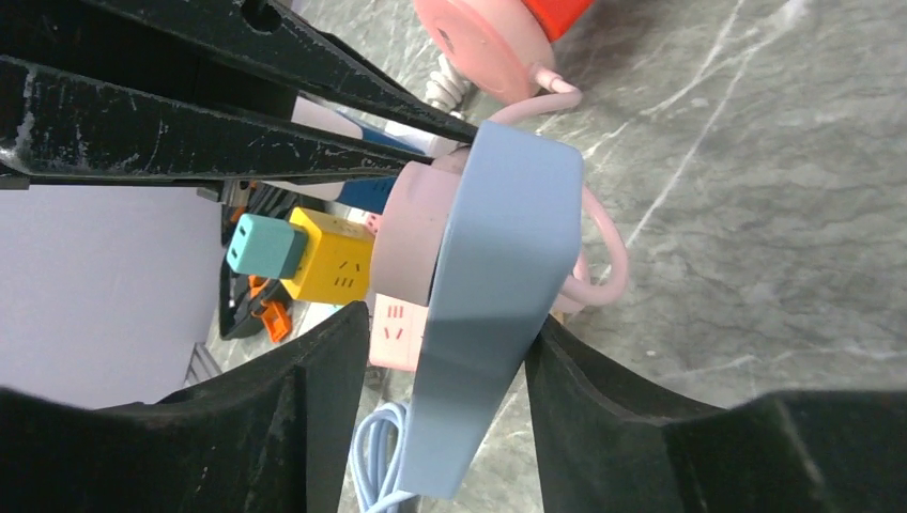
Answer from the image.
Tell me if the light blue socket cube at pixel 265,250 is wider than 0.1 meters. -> no
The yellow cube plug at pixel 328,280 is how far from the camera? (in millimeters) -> 367 millimeters
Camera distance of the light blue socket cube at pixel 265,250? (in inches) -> 13.4 inches
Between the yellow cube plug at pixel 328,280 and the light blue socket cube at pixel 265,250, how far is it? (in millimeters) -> 53 millimeters
